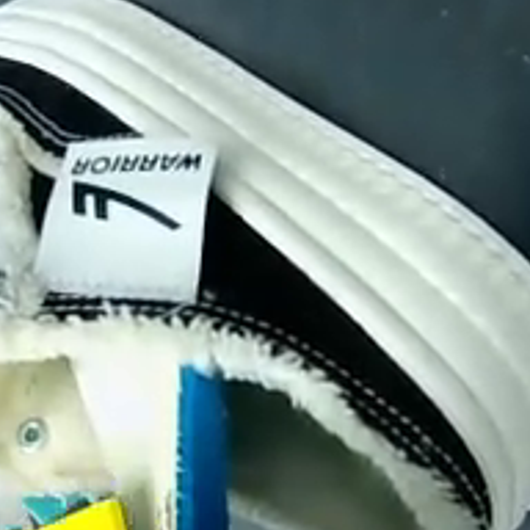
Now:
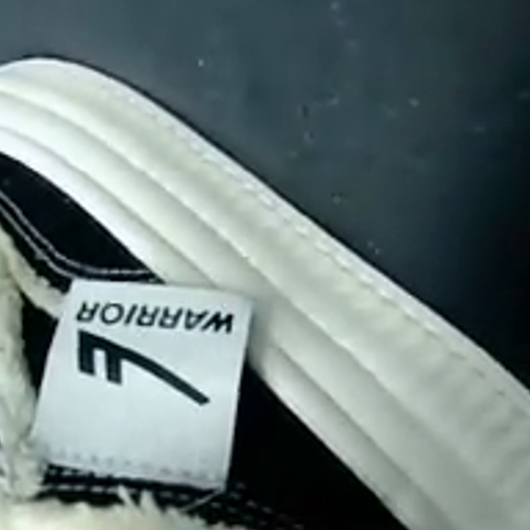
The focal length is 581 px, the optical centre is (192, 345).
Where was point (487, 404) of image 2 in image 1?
[440, 227]
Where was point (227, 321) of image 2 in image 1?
[196, 160]
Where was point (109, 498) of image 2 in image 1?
[96, 313]
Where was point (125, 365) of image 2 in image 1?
[111, 204]
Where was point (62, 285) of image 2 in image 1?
[62, 152]
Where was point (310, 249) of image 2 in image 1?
[277, 112]
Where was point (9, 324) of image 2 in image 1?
[19, 189]
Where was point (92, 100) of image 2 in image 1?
[93, 13]
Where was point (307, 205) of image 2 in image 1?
[276, 81]
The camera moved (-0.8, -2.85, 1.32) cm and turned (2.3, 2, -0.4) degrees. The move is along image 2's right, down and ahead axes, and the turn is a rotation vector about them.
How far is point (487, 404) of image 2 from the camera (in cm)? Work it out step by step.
Same point in image 1: (440, 227)
Lens distortion: too large to triangulate
Depth ≈ 9.2 cm
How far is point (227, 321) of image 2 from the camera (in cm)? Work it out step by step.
Same point in image 1: (196, 160)
Lens distortion: too large to triangulate
Depth ≈ 10.4 cm
